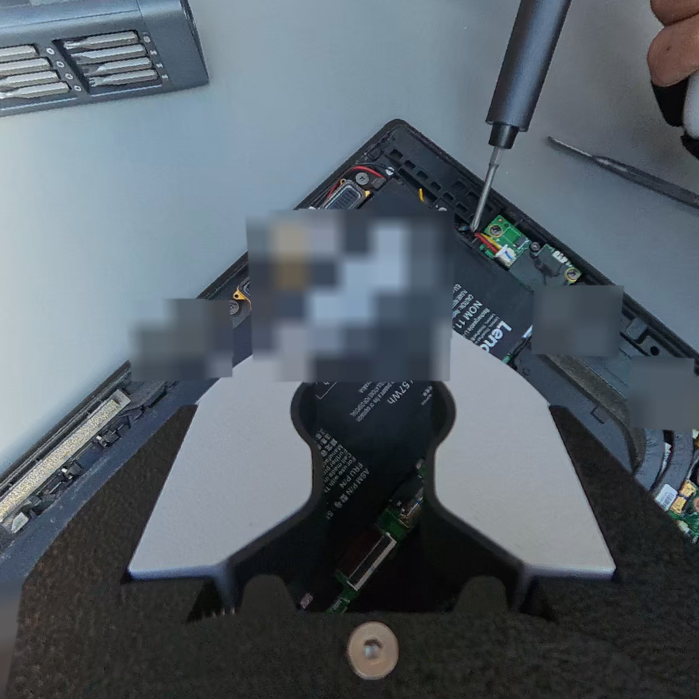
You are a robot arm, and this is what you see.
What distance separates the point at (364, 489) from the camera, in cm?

Roughly 15.1 cm from the viewpoint.

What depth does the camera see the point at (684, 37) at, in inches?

Somewhere near 5.8 in.

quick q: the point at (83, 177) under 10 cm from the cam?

no

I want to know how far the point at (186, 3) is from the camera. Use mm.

Roughly 198 mm from the viewpoint.

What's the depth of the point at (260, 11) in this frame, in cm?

Maybe 22.0 cm.

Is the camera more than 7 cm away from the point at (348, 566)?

yes

